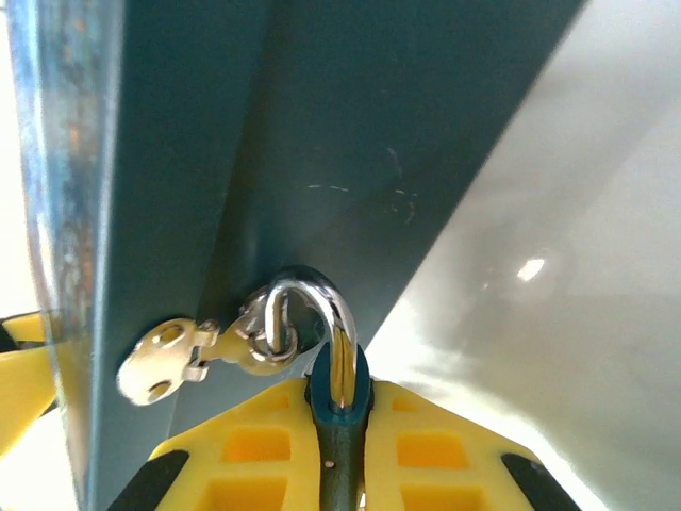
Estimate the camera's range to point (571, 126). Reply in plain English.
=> It's roughly 7.6 cm from the lens.
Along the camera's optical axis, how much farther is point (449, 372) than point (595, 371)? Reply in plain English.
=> Roughly 2.6 cm.
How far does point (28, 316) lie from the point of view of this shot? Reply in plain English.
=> 24.1 cm.
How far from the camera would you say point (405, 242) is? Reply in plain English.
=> Looks like 10.1 cm.
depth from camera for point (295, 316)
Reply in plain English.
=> Depth: 8.8 cm.
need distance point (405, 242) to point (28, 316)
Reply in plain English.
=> Best guess: 24.5 cm.
